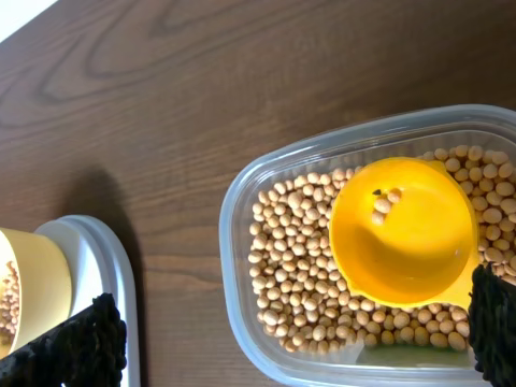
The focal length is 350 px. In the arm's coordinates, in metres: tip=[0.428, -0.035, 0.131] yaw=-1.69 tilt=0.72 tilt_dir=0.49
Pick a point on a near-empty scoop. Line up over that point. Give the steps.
Near-empty scoop: at (404, 232)
Going straight down, the gripper lands at: (356, 287)
Error right in the image: about 0.020 m
Error up in the image: about 0.026 m
Image right, in the arm's axes = (cos(yaw), sin(yaw)) = (cos(-1.69), sin(-1.69)) = (-0.119, -0.993)
Image up, in the arm's axes = (-sin(yaw), cos(yaw)) = (0.993, -0.119)
Move = error right * image right + error up * image up = 0.020 * (-0.119, -0.993) + 0.026 * (0.993, -0.119) = (0.023, -0.023) m
Target = tip + move = (0.428, -0.035) + (0.023, -0.023) = (0.451, -0.058) m
Length of the move = sqrt(0.023^2 + (-0.023)^2) = 0.033 m
Already lined up (within 0.02 m)? 0.033 >= 0.02, so no
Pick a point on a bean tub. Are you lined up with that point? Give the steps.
Bean tub: at (238, 215)
Going straight down, the gripper lands at: (356, 287)
Error right in the image: about -0.064 m
Error up in the image: about 0.036 m
Image right, in the arm's axes = (cos(yaw), sin(yaw)) = (cos(-1.69), sin(-1.69)) = (-0.119, -0.993)
Image up, in the arm's axes = (-sin(yaw), cos(yaw)) = (0.993, -0.119)
Move = error right * image right + error up * image up = -0.064 * (-0.119, -0.993) + 0.036 * (0.993, -0.119) = (0.043, 0.059) m
Target = tip + move = (0.428, -0.035) + (0.043, 0.059) = (0.471, 0.024) m
Length of the move = sqrt(0.043^2 + 0.059^2) = 0.073 m
Lined up (within 0.02 m)? 0.073 >= 0.02, so no
